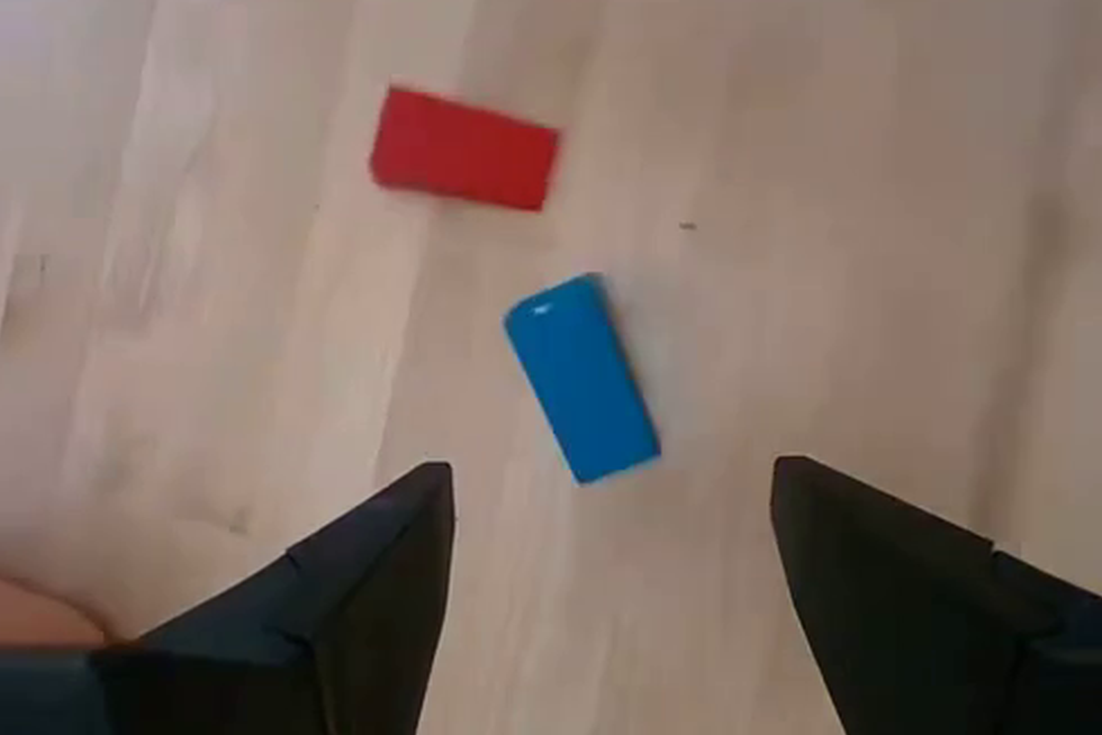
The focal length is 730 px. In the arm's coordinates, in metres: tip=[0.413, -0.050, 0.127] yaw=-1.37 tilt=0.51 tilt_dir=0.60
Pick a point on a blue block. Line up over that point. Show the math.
Blue block: at (558, 322)
Going straight down, the gripper lands at: (661, 483)
Offset right in the picture ≈ -0.028 m
Offset up in the picture ≈ 0.051 m
Picture right, in the arm's axes = (cos(yaw), sin(yaw)) = (cos(-1.37), sin(-1.37)) = (0.199, -0.980)
Picture up, in the arm's axes = (-sin(yaw), cos(yaw)) = (0.980, 0.199)
Move = offset right × picture right + offset up × picture up = -0.028 × (0.199, -0.980) + 0.051 × (0.980, 0.199) = (0.044, 0.038) m
Target = tip + move = (0.413, -0.050) + (0.044, 0.038) = (0.457, -0.012) m
Distance to move = √(0.044² + 0.038²) = 0.058 m
Lined up to begin with (within 0.02 m)? 0.058 ≥ 0.02, so no
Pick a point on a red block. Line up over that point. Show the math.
Red block: at (457, 149)
Going straight down, the gripper lands at: (661, 483)
Offset right in the picture ≈ -0.064 m
Offset up in the picture ≈ 0.112 m
Picture right, in the arm's axes = (cos(yaw), sin(yaw)) = (cos(-1.37), sin(-1.37)) = (0.199, -0.980)
Picture up, in the arm's axes = (-sin(yaw), cos(yaw)) = (0.980, 0.199)
Move = offset right × picture right + offset up × picture up = -0.064 × (0.199, -0.980) + 0.112 × (0.980, 0.199) = (0.097, 0.085) m
Target = tip + move = (0.413, -0.050) + (0.097, 0.085) = (0.510, 0.035) m
Distance to move = √(0.097² + 0.085²) = 0.129 m
Lined up to begin with (within 0.02 m)? 0.129 ≥ 0.02, so no
